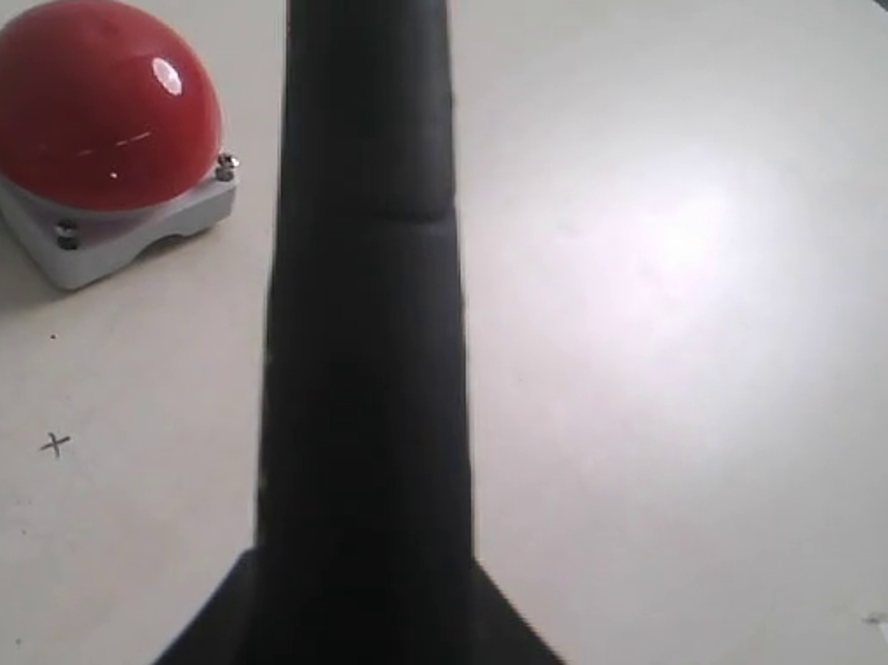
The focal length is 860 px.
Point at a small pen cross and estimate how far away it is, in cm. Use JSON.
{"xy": [54, 445], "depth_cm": 29.6}
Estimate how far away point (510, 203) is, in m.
0.43
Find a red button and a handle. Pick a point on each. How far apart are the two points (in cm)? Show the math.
Red button: pixel (93, 102), depth ≈ 29.3 cm
Handle: pixel (367, 349), depth ≈ 7.2 cm
Difference across the image ≈ 12.8 cm
Depth difference = 29.3 − 7.2 = 22.1 cm
Straight-line distance = √(difference across the image² + depth difference²) = √(12.8² + 22.1²) = 25.5 cm
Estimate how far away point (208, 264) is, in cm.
35.5
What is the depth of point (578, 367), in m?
0.39
